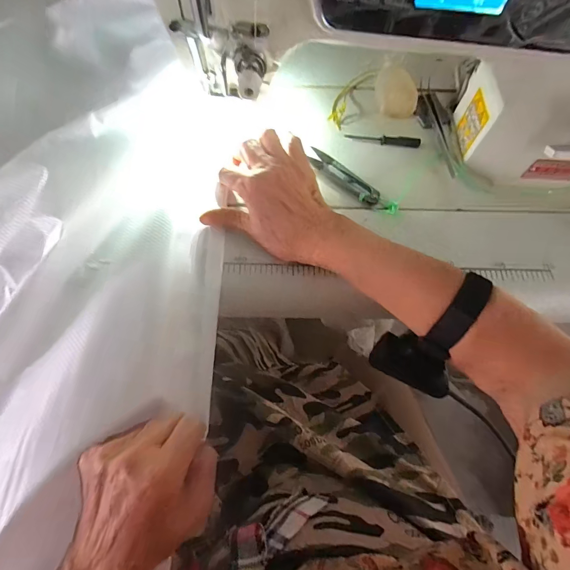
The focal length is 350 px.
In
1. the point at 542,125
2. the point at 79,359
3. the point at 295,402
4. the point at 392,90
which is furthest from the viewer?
the point at 295,402

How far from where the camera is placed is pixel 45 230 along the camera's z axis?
0.28 meters

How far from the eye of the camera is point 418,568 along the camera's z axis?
0.23 meters

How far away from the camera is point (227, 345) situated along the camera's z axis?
22.14 inches

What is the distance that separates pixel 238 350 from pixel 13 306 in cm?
36.1

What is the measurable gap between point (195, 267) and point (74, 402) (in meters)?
0.14

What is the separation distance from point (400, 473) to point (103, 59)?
0.59m

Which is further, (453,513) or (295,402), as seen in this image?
(295,402)

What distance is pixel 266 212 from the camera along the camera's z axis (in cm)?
30.1

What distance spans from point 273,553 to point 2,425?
23.8 centimetres

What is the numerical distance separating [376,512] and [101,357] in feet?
0.96

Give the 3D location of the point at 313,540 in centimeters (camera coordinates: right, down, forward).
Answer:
(2.4, 21.9, 29.9)

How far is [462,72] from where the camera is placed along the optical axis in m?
0.40

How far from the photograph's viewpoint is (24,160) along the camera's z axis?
0.30 metres

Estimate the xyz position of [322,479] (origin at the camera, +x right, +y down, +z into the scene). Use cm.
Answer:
(4.0, 20.9, 37.4)

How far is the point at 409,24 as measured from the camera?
233 mm

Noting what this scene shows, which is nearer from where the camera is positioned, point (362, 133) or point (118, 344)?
point (118, 344)

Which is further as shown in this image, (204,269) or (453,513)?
(453,513)

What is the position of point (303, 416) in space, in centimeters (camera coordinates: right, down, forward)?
(2.4, 17.5, 46.4)

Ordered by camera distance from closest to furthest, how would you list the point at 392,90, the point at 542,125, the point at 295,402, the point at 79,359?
the point at 79,359 → the point at 542,125 → the point at 392,90 → the point at 295,402

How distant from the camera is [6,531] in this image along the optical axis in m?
0.22

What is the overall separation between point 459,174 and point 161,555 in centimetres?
42.6

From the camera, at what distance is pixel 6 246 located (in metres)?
0.29
